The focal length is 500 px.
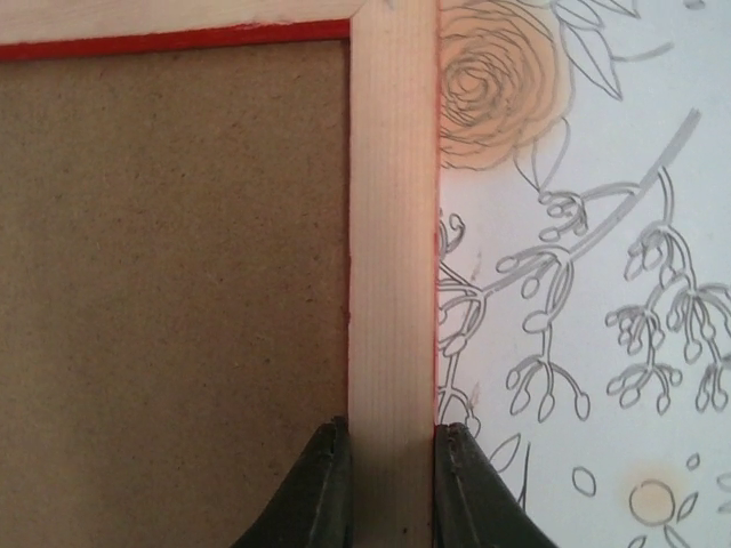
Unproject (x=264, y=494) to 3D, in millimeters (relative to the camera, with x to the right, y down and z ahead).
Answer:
(-22, 47, 106)

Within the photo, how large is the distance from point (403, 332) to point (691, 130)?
0.238 ft

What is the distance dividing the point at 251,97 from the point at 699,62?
93mm

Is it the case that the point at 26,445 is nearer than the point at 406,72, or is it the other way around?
the point at 406,72

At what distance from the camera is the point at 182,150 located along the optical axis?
10.8 cm

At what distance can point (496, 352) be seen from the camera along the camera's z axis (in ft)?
0.345

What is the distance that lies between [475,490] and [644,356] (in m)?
0.056

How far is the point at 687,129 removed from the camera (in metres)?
0.098

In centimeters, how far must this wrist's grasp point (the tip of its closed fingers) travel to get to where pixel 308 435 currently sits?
1.9

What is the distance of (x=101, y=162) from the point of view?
4.41 inches

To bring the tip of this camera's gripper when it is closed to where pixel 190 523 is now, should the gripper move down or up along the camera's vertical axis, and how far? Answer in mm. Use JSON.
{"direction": "down", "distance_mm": 21}

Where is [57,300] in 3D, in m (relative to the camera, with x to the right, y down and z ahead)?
(-0.070, 0.006, 0.115)

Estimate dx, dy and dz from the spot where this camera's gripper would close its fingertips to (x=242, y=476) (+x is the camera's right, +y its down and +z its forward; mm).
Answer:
(-31, 9, 11)

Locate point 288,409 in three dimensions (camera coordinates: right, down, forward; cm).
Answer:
(-1.6, 2.8, 10.4)

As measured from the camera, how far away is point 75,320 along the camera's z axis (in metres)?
0.114

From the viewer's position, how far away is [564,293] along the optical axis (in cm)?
10.3

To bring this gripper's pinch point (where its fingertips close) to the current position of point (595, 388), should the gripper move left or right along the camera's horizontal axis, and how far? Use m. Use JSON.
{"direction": "right", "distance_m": 0.043}

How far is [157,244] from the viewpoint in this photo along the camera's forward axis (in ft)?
0.362

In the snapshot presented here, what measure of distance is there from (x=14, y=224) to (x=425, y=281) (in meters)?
0.097

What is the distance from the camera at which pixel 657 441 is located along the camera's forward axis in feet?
0.325

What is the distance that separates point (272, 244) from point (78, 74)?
5.9cm

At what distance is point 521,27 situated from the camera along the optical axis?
0.104 m

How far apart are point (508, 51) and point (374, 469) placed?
8.8cm

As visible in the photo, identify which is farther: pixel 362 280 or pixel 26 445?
pixel 26 445
